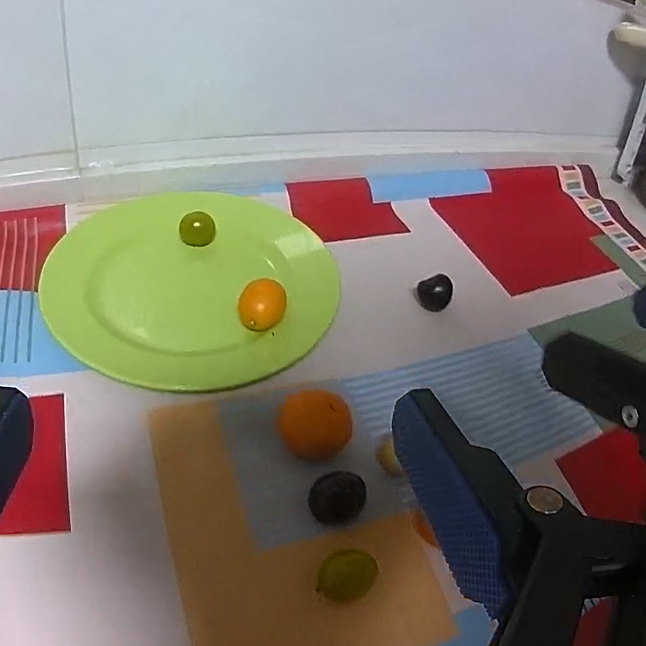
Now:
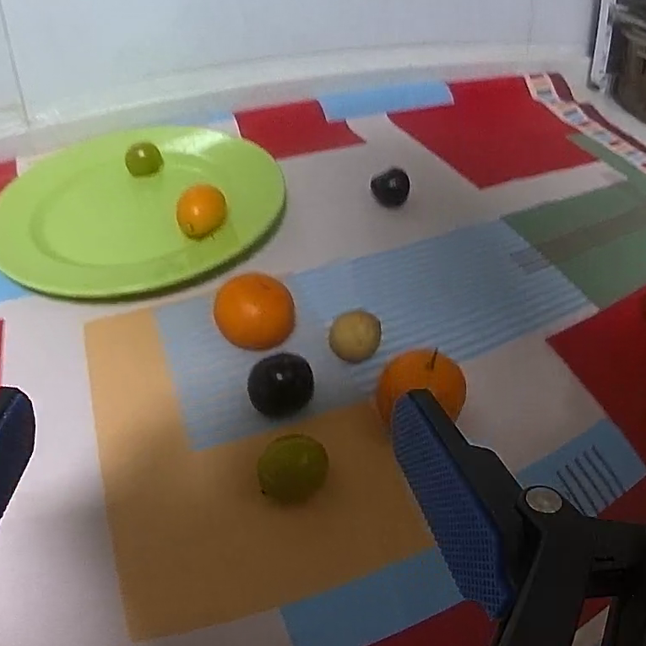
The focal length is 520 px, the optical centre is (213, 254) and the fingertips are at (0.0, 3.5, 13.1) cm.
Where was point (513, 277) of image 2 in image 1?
[535, 395]
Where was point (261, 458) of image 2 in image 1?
[321, 566]
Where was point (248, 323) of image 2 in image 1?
[310, 437]
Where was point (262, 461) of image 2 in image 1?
[323, 570]
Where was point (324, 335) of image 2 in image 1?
[372, 446]
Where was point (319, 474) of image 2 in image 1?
[370, 581]
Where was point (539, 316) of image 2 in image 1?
[554, 437]
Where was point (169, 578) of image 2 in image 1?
out of view
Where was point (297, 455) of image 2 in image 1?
[353, 567]
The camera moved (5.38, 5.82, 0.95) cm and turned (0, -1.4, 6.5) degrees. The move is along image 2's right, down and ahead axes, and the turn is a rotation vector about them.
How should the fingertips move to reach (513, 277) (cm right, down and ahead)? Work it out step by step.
Match in image 1: (535, 395)
Lens distortion: too large to triangulate
Depth by eye: about 29.0 cm
Right of the camera: about 19.0 cm
Down from the camera: about 1.4 cm
Offset = (right, down, depth) - fingertips = (19.0, 1.4, 29.0) - (0.0, 3.5, 13.1) = (19.0, -2.1, 15.9) cm
Between the fingers? no
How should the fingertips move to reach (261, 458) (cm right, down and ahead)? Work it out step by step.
Match in image 1: (321, 566)
Lens distortion: too large to triangulate
Depth by eye: about 19.6 cm
Right of the camera: about 1.9 cm
Down from the camera: about 8.1 cm
Offset = (right, down, depth) - fingertips = (1.9, 8.1, 19.6) - (0.0, 3.5, 13.1) = (1.9, 4.6, 6.5) cm
Between the fingers? no
